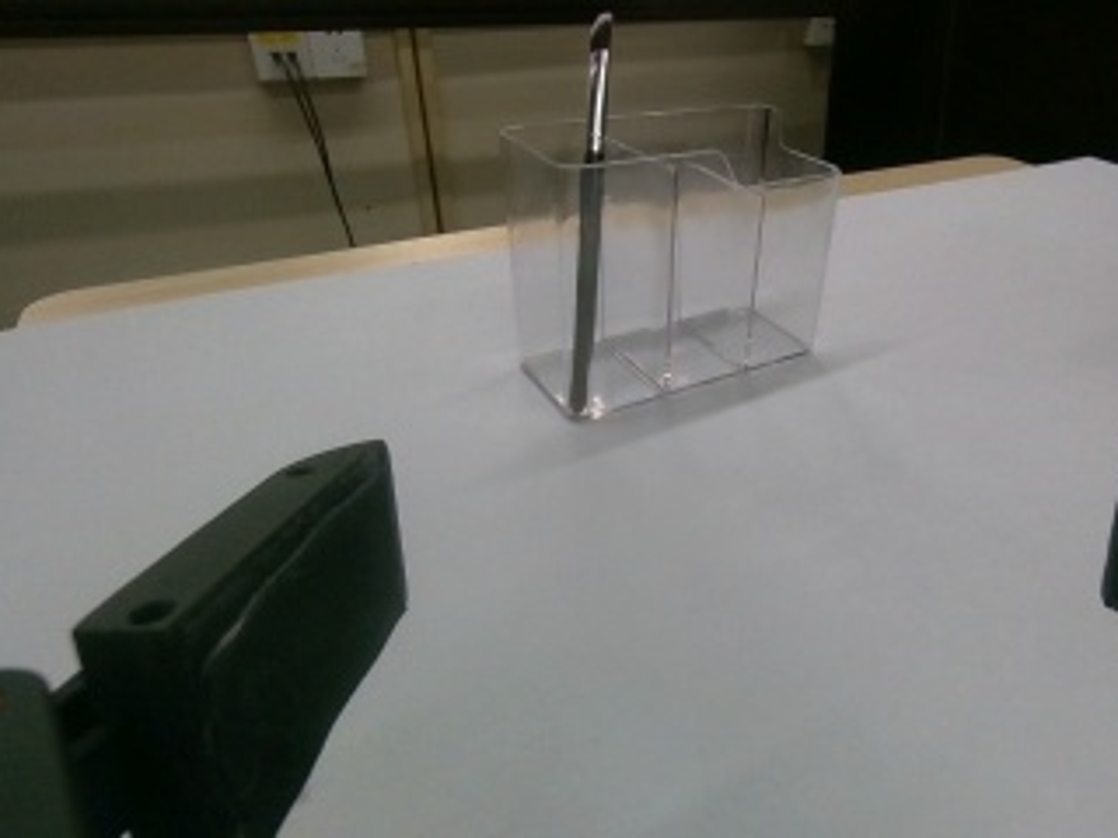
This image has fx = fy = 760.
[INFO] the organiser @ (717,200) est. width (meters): 0.130
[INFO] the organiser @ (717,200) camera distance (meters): 0.280
